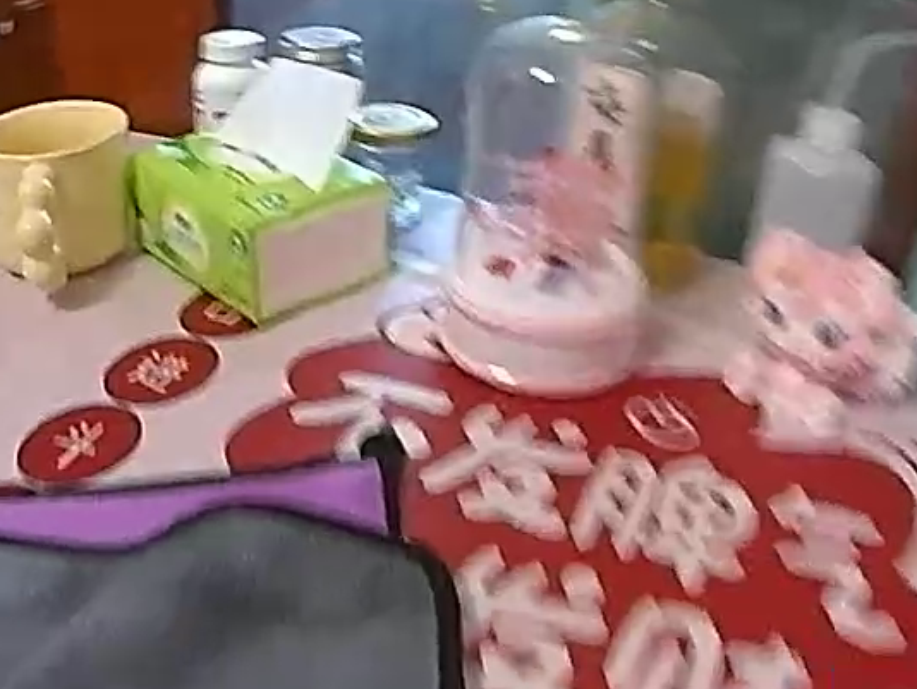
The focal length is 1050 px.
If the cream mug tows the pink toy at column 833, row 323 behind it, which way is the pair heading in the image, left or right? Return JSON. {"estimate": "left"}
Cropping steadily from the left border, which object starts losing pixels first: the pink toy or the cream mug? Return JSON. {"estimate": "the cream mug"}
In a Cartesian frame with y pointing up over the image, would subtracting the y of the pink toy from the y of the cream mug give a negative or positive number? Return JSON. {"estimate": "positive"}
